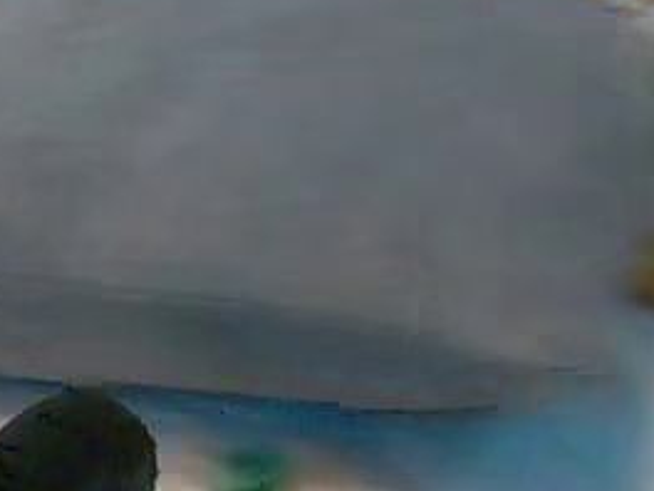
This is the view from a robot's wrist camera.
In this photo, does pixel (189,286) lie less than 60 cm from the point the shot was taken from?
Yes.
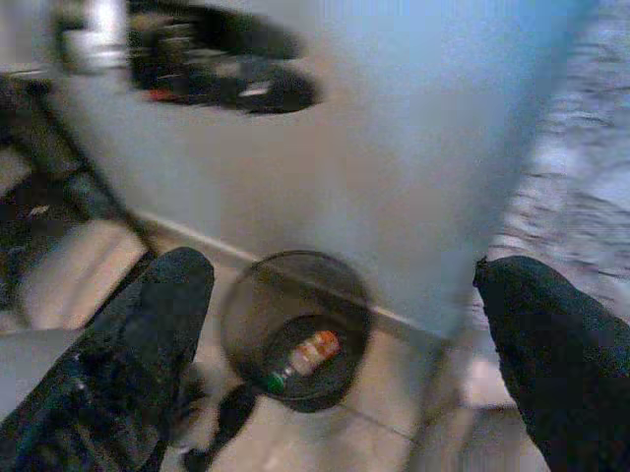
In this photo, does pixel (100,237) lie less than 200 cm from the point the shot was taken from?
Yes.
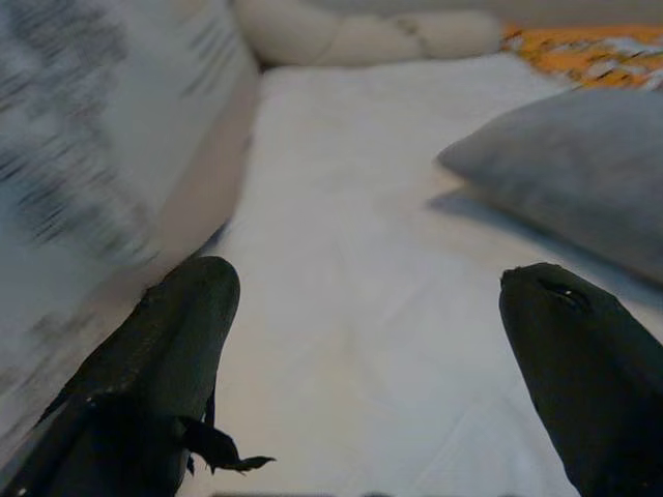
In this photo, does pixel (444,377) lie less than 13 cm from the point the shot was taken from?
No.
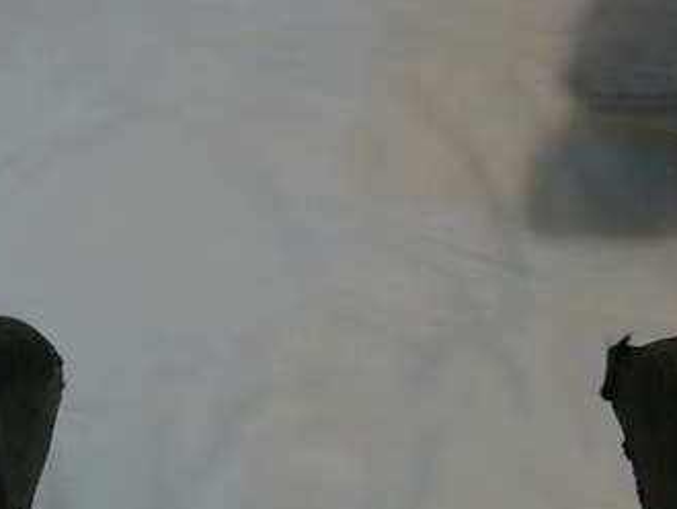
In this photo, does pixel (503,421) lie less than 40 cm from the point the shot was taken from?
Yes.
